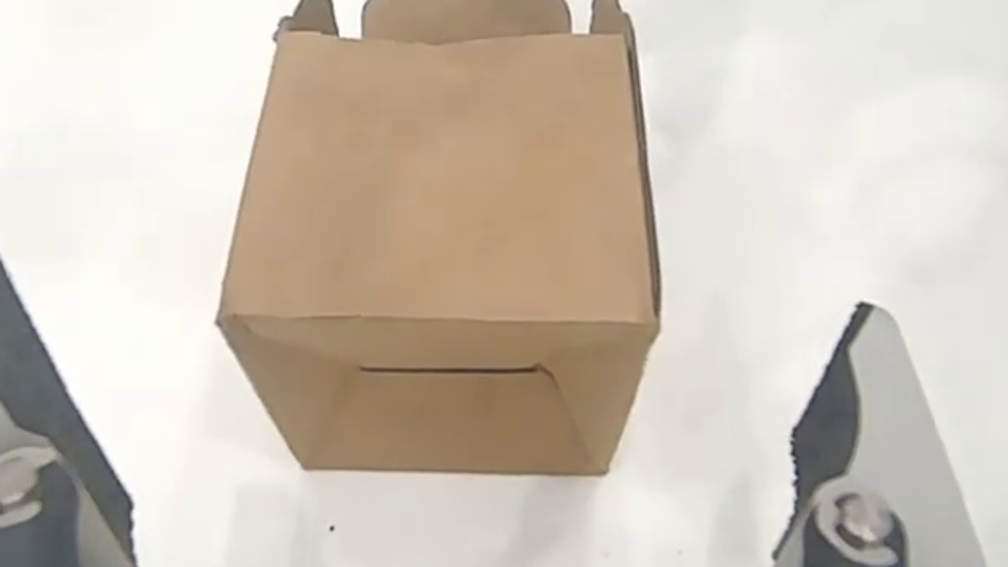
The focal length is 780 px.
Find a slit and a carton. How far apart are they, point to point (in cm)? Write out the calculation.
Slit: at (453, 370), depth ≈ 15.1 cm
Carton: at (450, 214), depth ≈ 14.2 cm
Gap in the image plane ≈ 3.0 cm
Depth gap = 15.1 - 14.2 = 0.9 cm
Straight-line distance = √(gap in the image plane² + depth gap²) = √(3.0² + 0.9²) = 3.1 cm
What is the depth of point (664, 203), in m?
0.248
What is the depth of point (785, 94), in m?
0.275
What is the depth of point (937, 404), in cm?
20.6
